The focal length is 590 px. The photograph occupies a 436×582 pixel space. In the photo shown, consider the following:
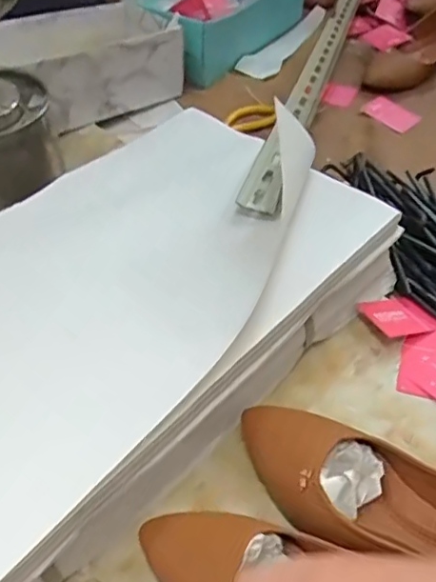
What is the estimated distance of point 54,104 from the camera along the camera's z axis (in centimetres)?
75.2

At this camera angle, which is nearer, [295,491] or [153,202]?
[295,491]

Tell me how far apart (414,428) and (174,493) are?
199 millimetres

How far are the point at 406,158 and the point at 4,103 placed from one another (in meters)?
0.515

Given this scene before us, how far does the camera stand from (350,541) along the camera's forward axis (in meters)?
0.378

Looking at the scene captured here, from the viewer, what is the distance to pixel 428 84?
88.9cm

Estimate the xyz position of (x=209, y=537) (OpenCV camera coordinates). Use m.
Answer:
(-0.005, 0.159, 0.377)

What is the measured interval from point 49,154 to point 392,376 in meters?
0.421

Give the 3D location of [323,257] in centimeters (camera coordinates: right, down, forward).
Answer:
(10.7, -3.3, 59.9)

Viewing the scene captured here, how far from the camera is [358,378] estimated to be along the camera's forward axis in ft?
1.653

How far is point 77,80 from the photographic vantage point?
2.448 ft

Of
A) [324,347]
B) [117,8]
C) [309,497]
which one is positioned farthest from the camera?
[117,8]

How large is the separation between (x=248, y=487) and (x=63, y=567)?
0.455 feet

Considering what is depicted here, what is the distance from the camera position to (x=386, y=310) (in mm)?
547

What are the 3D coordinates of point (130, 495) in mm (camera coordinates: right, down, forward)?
(-64, 151, 434)

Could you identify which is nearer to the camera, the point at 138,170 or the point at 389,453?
the point at 389,453

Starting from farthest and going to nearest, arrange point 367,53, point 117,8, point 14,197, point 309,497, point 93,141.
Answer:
point 367,53 → point 117,8 → point 93,141 → point 14,197 → point 309,497

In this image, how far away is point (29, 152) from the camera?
63.0cm

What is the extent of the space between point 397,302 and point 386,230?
70 millimetres

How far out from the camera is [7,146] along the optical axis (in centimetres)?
60.7

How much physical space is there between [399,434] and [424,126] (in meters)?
0.531

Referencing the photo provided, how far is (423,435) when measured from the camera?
0.462 metres

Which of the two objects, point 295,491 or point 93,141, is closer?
point 295,491
